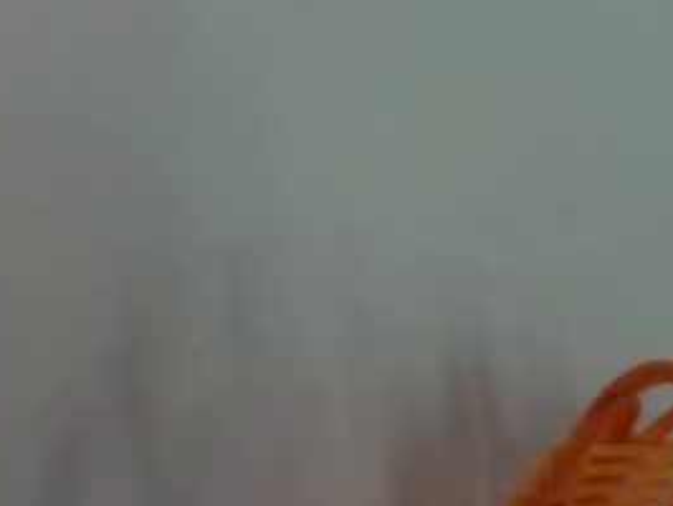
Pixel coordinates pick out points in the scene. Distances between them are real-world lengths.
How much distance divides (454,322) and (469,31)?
0.077 m

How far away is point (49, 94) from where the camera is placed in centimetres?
22.3

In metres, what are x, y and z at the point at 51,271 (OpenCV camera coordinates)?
(-0.038, 0.002, 0.211)

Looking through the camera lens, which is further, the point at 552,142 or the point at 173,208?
the point at 552,142

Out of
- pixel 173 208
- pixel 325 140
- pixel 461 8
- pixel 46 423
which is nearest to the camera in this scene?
pixel 46 423

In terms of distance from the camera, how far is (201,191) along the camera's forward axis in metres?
0.240

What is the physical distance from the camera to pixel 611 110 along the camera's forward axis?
1.200 feet

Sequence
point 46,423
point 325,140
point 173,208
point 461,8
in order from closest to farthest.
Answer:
point 46,423 → point 173,208 → point 325,140 → point 461,8

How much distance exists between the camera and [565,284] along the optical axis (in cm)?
31.6

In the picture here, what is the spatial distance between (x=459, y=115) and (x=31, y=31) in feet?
0.360

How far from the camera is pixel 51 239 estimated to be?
213 millimetres

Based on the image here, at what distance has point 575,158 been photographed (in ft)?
1.123

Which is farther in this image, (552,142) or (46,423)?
(552,142)

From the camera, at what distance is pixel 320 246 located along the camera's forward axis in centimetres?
25.8

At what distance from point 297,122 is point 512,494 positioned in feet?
0.246

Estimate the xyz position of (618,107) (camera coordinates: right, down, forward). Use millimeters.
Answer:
(68, -35, 370)

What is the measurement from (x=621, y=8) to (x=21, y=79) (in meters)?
0.213

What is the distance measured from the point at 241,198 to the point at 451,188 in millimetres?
62

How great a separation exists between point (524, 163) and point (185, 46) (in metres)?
0.097

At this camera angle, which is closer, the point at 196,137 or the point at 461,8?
the point at 196,137

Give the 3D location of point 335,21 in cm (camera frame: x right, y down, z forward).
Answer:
(0.0, -4.4, 28.9)

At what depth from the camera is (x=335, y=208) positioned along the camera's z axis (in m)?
0.265

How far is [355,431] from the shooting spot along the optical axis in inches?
9.69
